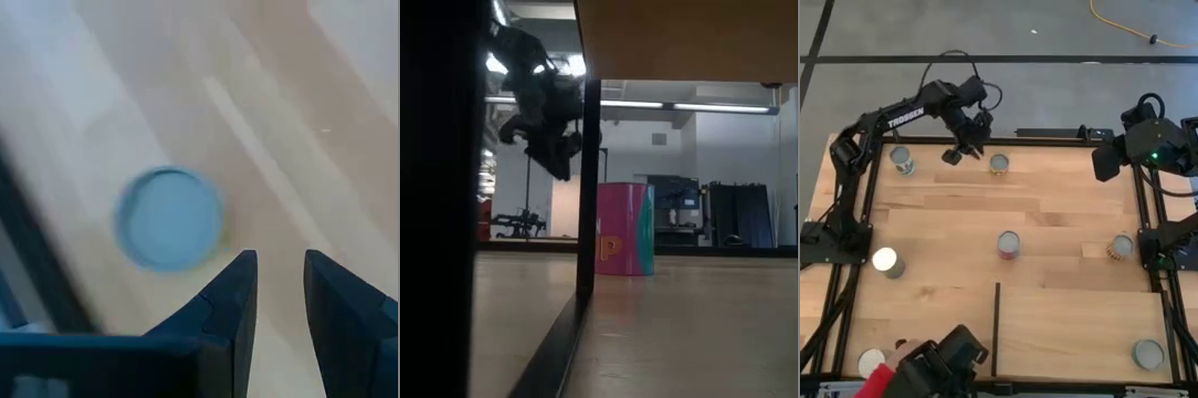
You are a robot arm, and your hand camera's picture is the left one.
The span of the can located at (169,219) from edge to edge is 6.6 cm.
The camera depth at the can located at (169,219) is 21.6 cm.
